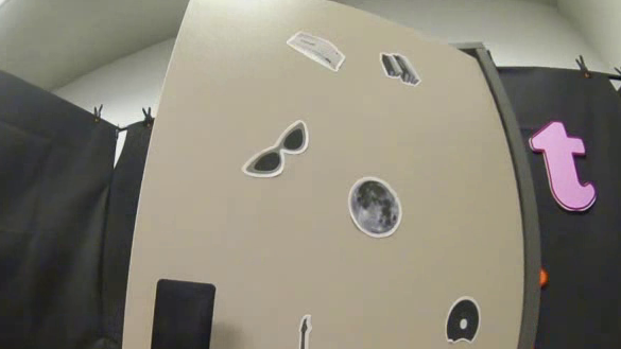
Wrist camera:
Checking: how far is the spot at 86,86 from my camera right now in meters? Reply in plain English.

The depth is 1.889m.

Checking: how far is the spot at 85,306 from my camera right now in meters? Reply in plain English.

The depth is 0.751m.

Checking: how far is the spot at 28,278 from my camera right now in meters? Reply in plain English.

The depth is 0.735m.

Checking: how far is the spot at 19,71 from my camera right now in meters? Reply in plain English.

The depth is 1.548m.

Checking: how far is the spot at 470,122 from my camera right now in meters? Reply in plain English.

The depth is 0.282m.

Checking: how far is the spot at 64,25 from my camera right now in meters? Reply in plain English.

The depth is 1.484m.

